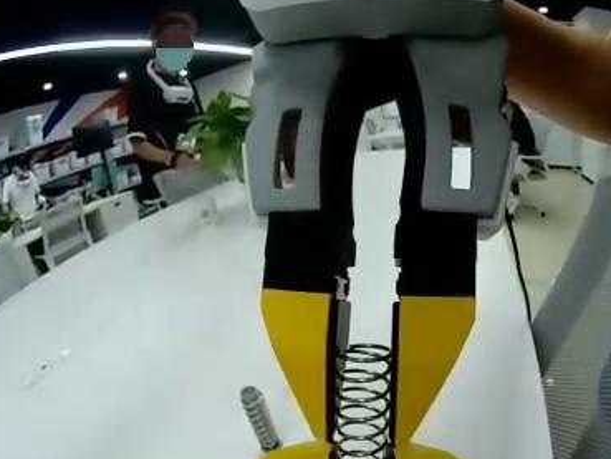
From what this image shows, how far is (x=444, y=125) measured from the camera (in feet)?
0.299

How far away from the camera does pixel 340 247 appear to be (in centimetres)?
9.7

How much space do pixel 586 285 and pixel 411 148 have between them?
254 mm

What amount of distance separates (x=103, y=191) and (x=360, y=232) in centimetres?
412.0

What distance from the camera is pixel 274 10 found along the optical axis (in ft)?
0.305

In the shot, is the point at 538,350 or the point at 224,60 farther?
the point at 224,60

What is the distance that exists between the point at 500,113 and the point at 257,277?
459 millimetres

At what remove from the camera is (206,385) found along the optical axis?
29.9 centimetres

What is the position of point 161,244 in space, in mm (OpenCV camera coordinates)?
(-366, 27, 834)

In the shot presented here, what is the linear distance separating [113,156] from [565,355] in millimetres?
4734

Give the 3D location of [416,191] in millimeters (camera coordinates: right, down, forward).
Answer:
(29, -11, 91)

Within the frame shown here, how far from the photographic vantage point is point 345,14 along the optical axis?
0.092m

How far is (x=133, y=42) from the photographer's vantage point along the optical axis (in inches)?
148.54

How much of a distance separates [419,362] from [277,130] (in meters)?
0.079

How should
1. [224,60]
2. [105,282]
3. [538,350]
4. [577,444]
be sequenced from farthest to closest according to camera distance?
1. [224,60]
2. [105,282]
3. [538,350]
4. [577,444]

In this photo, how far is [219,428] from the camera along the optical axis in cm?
24.4

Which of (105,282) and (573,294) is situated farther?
(105,282)

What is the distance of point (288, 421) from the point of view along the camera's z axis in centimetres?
23.9

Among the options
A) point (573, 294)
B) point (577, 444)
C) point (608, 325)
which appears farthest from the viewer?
point (573, 294)

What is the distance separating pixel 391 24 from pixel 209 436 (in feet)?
0.937

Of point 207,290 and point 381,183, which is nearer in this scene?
point 207,290

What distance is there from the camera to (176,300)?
0.496 m

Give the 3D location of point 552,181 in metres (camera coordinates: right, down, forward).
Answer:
(3.281, -0.774, 3.876)
